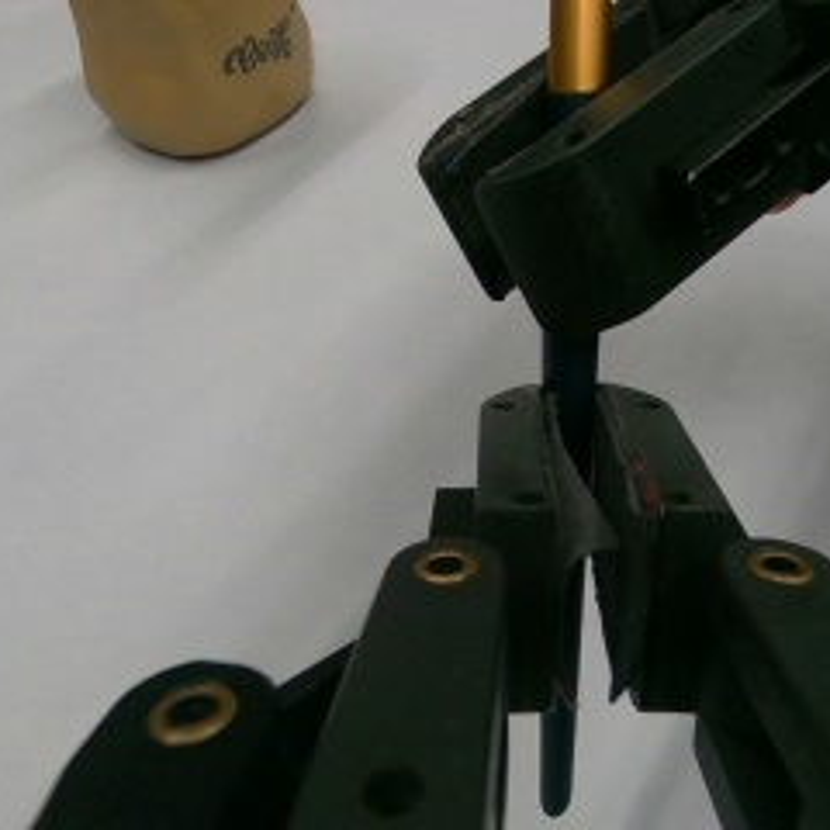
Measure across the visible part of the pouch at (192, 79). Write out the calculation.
Real span ~ 8.2 cm
Edge pixels: (84, 79), (312, 79)
Span in the image = 312 - 84 = 228 px
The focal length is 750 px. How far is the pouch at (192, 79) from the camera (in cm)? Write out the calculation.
Depth = focal length * real span / span in the image = 750 * 8.2 / 228 = 27.0 cm
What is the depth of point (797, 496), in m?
0.201
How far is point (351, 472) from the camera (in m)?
0.201
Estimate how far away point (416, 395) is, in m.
0.218
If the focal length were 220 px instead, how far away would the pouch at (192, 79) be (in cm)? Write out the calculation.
Depth = focal length * real span / span in the image = 220 * 8.2 / 228 = 7.9 cm
